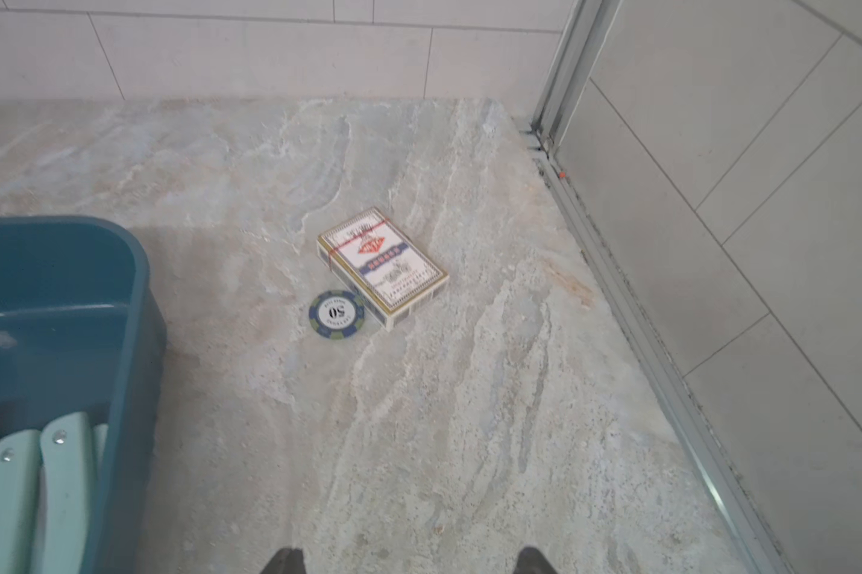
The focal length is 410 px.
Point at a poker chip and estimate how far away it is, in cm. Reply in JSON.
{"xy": [336, 312], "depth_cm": 29.6}
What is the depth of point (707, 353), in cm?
31.9
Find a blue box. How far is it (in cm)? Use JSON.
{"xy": [139, 276], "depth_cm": 22.1}
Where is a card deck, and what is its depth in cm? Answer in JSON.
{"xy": [383, 264], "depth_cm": 30.4}
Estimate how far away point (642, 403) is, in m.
0.28
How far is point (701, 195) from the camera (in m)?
0.32
